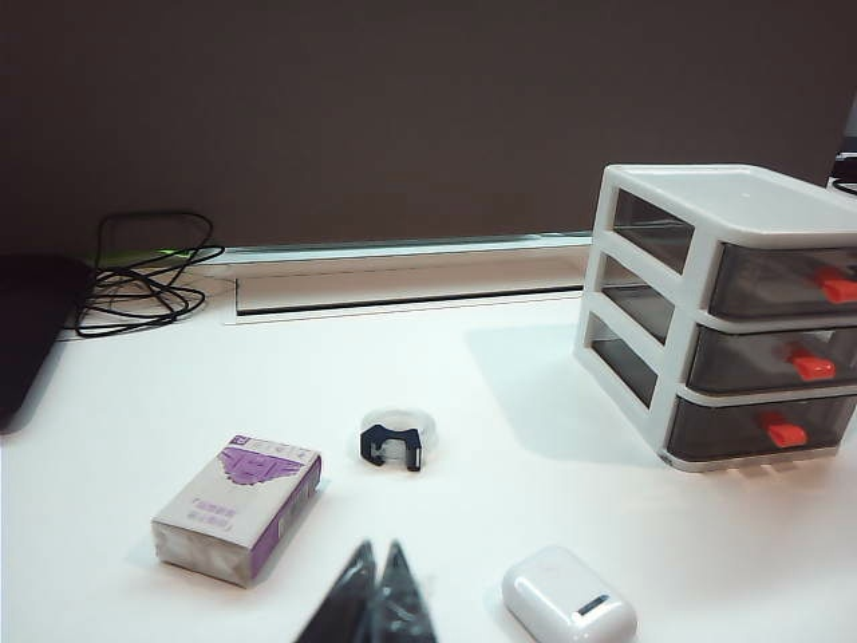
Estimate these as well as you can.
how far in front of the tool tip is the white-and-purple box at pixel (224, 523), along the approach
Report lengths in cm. 14.1
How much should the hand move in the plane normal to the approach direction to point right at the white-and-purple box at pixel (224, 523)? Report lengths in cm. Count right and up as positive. -9.4, -14.3
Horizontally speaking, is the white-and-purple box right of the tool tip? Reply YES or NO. NO.
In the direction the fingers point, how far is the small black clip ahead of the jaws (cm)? 22.5
